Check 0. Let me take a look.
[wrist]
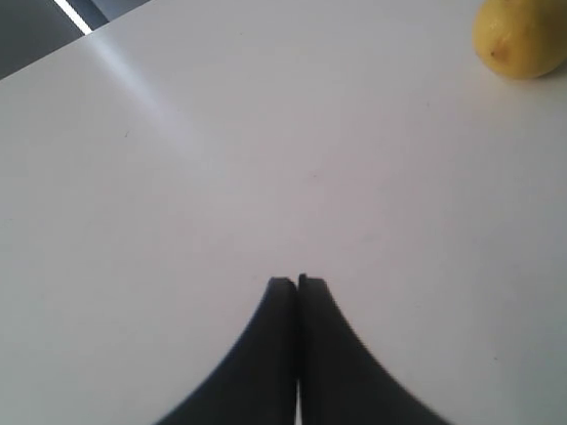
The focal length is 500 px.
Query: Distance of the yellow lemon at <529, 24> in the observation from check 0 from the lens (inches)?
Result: The yellow lemon at <529, 24> in the observation from check 0 sits about 10.2 inches away.
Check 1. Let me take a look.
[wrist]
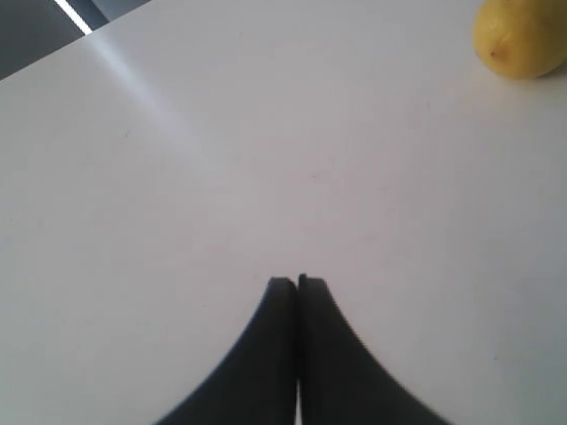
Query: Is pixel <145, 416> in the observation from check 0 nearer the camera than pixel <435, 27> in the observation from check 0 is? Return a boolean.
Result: true
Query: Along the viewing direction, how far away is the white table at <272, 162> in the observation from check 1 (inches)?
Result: The camera is 14.1 inches from the white table at <272, 162> in the observation from check 1.
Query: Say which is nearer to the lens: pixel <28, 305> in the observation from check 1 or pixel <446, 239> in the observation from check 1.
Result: Looks like pixel <446, 239> in the observation from check 1.
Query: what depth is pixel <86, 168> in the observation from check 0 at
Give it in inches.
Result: 18.8 inches, roughly.
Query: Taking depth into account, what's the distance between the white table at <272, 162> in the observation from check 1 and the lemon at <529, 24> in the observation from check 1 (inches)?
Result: Close to 7.1 inches.
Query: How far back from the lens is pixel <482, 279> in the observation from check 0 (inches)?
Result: Estimated at 9.3 inches.
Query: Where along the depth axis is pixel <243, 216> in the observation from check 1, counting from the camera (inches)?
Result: Depth: 13.3 inches.
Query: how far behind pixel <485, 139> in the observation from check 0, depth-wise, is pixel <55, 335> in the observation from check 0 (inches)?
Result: Approximately 2.5 inches.
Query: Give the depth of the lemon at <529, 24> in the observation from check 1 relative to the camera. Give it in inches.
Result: 10.2 inches.
